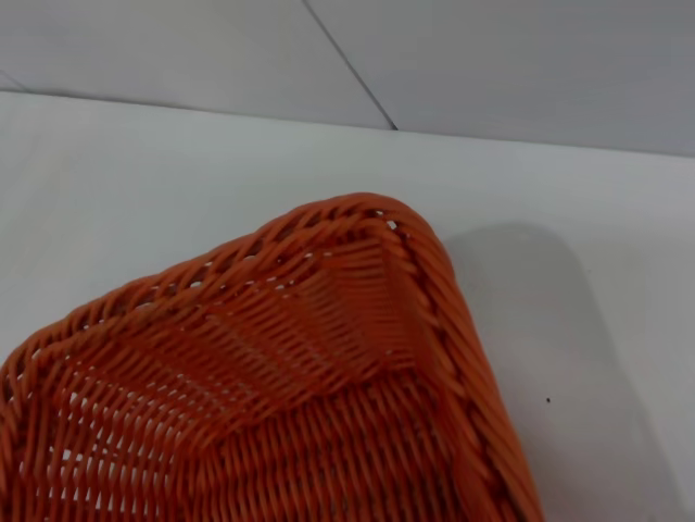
So how far away from us is the wall @ (521, 65) in this picture? (Use "None" if it's out of view.) 11.3 inches
What is the depth value of the spot at (604, 446)? 10.4 inches
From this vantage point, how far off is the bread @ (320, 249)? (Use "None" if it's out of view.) None
